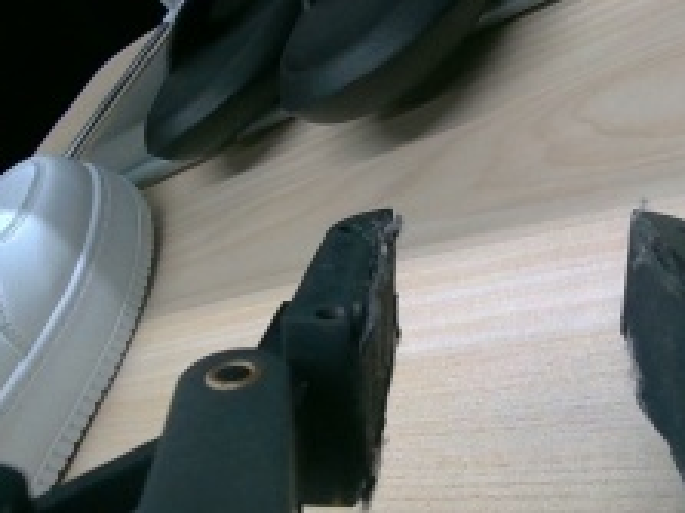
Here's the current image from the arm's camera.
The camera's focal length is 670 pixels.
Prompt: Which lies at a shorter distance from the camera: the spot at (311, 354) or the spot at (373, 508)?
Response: spot at (311, 354)

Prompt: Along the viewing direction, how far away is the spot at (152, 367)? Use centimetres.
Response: 25.8

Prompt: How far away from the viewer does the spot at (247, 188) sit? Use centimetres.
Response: 29.4

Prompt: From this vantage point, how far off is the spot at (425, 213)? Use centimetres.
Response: 19.6

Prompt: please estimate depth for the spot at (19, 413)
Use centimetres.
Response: 24.9

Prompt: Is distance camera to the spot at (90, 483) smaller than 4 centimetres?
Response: No.

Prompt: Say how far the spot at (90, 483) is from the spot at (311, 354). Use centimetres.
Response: 2.4

